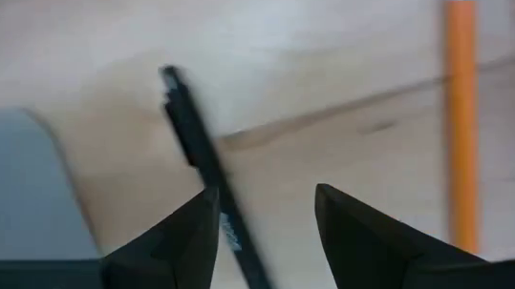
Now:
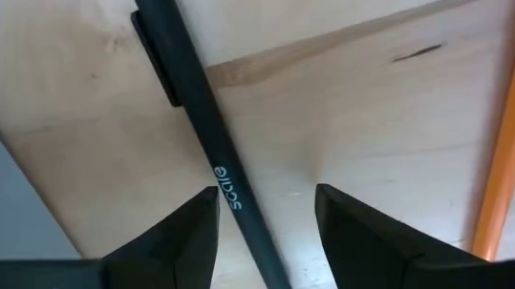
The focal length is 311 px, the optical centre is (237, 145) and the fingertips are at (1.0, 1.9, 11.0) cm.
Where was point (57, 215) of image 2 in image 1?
[97, 239]
